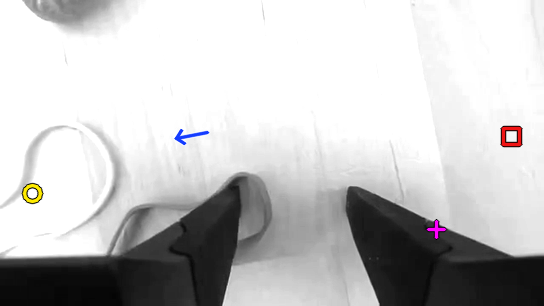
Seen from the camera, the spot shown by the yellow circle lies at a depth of 0.100 m.
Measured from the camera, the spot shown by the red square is 0.098 m away.
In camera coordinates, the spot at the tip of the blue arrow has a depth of 0.099 m.
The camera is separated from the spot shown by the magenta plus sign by 0.072 m.
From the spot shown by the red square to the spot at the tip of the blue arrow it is 0.120 m.
